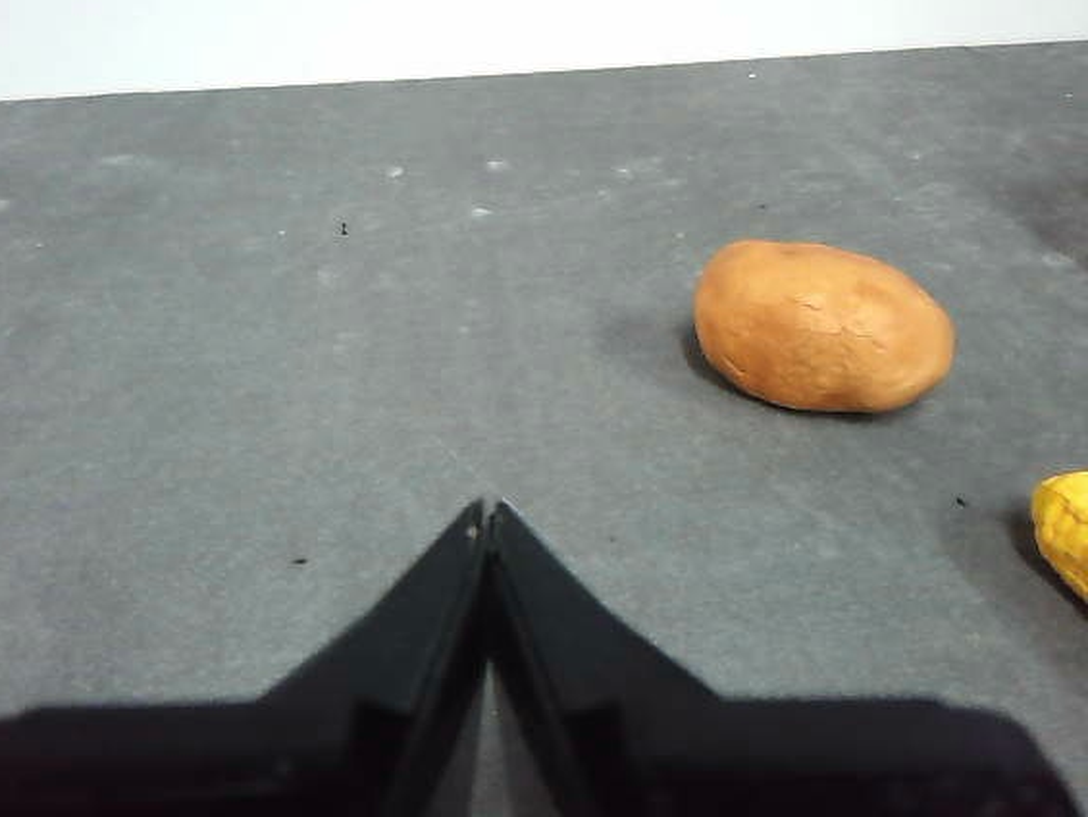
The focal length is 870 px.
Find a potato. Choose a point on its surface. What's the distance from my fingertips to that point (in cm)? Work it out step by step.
Where the fingertips would meet: at (485, 532), depth ≈ 13.3 cm
Potato: at (821, 326), depth ≈ 30.5 cm
Forward = object depth - fingertip depth = 30.5 - 13.3 = 17.2 cm
Right of the fingertips ≈ 11.7 cm
Down from the fingertips ≈ -3.7 cm
Distance = √(forward² + right² + down²) = √(17.2² + 11.7² + (-3.7)²) = 21.1 cm
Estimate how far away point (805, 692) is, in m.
0.233
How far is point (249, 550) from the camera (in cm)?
28.0
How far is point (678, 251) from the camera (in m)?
0.444
